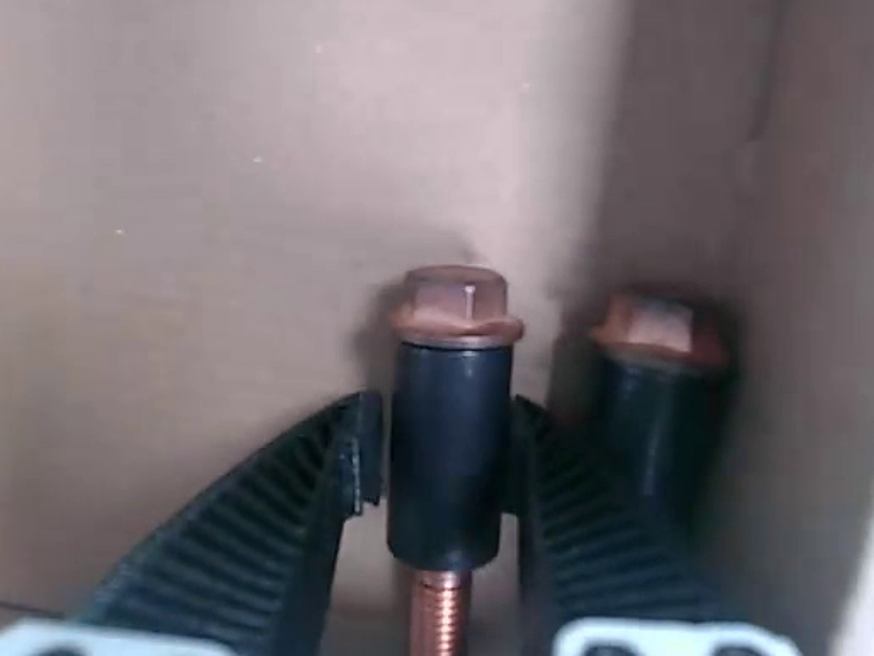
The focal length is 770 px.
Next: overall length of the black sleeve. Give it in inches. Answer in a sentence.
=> The longest side of the black sleeve is approximately 1.4 inches.
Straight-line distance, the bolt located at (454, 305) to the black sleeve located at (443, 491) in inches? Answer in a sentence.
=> The bolt and the black sleeve sit about 1.1 inches from each other.
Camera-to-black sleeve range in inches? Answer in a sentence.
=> The black sleeve has a depth from the camera of 4.7 inches.
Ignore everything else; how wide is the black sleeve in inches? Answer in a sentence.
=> A gripper closing on the black sleeve needs an opening of about 0.7 inches.
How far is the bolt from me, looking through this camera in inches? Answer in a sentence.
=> The distance from the camera to the bolt is 4.5 inches.
